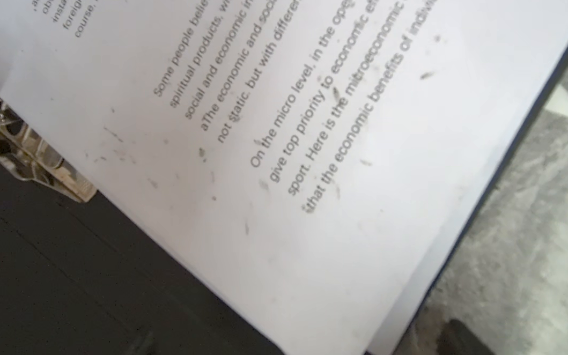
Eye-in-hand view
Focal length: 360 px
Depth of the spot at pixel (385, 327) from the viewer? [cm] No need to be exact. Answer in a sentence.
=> The distance from the camera to the spot at pixel (385, 327) is 10 cm.
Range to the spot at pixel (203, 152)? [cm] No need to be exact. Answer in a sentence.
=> The spot at pixel (203, 152) sits 11 cm from the camera.
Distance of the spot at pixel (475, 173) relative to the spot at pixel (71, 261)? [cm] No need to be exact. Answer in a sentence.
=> The segment joining the spot at pixel (71, 261) and the spot at pixel (475, 173) has a length of 13 cm.
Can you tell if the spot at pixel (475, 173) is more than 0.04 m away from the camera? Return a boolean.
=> True
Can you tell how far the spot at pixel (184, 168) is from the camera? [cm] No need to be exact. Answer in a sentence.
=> From the viewpoint of this photo, the spot at pixel (184, 168) is 11 cm away.
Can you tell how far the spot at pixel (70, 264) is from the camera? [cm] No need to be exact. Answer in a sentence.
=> From where the picture was taken, the spot at pixel (70, 264) is about 13 cm away.
